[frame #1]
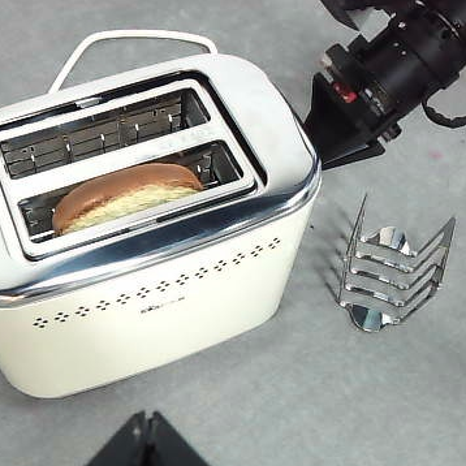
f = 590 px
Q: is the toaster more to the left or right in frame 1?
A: left
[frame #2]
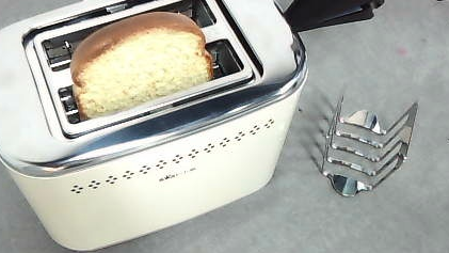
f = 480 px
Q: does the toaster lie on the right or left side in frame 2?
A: left
